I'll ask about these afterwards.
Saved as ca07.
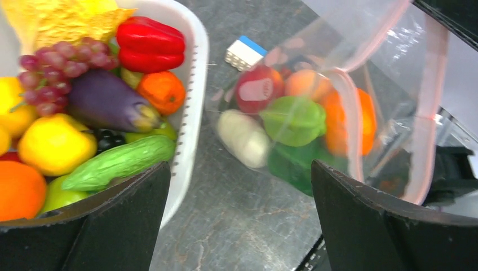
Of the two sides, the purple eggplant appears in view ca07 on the left.
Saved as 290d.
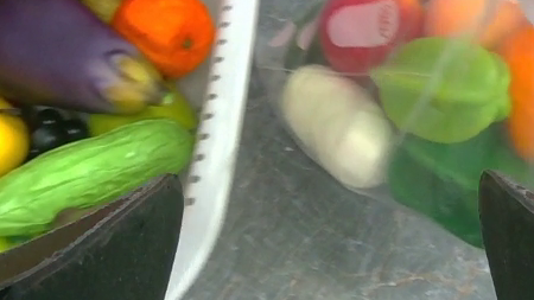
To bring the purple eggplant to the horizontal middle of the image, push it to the right.
